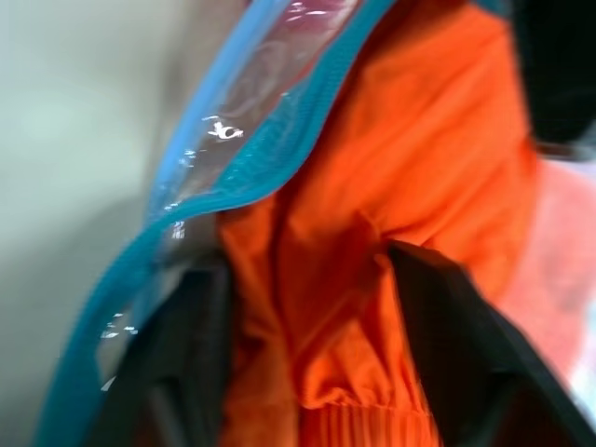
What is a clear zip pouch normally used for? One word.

Storage

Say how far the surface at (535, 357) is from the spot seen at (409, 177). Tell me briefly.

The distance is about 0.056 metres.

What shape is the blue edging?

A long, curved strip

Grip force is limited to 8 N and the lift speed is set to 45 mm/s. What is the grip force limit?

The grip force limit is 8 N.

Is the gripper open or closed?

The gripper is open, with a gap between its dark fingers.

